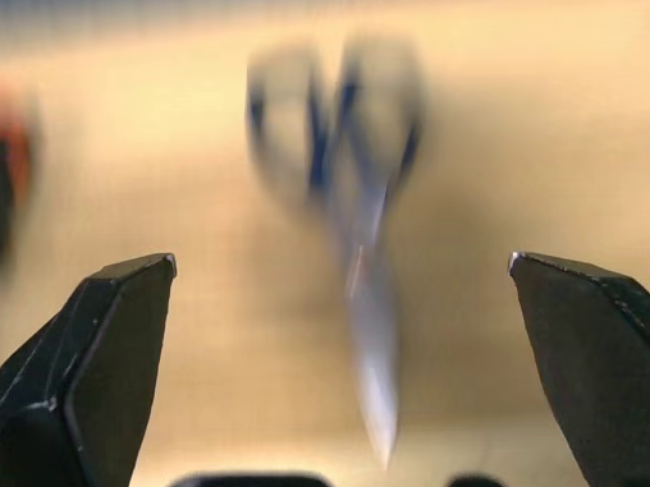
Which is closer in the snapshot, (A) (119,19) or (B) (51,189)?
(B) (51,189)

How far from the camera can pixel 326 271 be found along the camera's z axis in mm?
220

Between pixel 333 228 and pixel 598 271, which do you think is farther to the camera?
pixel 333 228

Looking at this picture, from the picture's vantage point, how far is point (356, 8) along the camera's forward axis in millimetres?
282

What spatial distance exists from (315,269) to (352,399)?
2.23 inches

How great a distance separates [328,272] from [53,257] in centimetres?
12.5

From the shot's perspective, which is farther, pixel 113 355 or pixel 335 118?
pixel 335 118

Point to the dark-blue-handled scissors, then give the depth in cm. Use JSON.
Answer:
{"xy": [342, 161], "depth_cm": 24.4}

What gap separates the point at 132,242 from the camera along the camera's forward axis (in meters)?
0.226

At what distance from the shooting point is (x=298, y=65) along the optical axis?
27.0 cm

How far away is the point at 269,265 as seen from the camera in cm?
22.2

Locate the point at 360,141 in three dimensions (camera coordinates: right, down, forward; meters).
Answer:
(0.017, -0.051, 0.249)

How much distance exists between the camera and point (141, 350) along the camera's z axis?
8.2 centimetres

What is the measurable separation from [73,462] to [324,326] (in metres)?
0.150

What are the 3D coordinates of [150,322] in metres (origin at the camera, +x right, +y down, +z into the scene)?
(-0.031, 0.014, 0.088)

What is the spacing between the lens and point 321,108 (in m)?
0.258

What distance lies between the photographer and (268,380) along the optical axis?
0.200m

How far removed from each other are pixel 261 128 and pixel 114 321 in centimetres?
19.5
